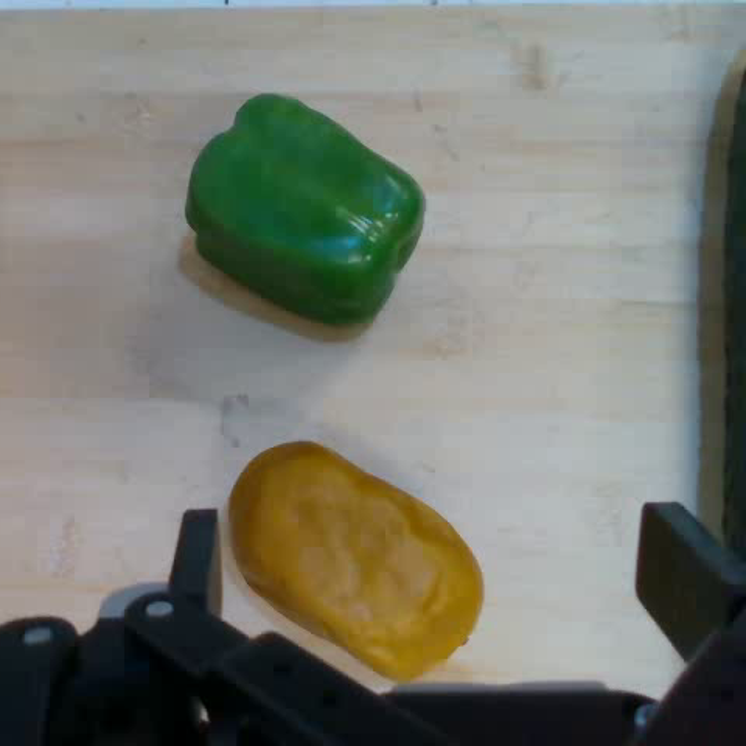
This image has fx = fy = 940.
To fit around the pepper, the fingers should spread 0.086 m.
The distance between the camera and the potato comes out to 0.308 m.
